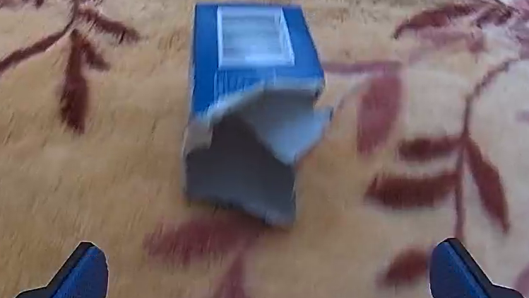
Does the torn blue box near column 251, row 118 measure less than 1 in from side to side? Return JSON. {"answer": false}
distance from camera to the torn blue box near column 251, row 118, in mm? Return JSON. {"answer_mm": 157}
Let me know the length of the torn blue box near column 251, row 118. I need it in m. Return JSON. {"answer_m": 0.090}
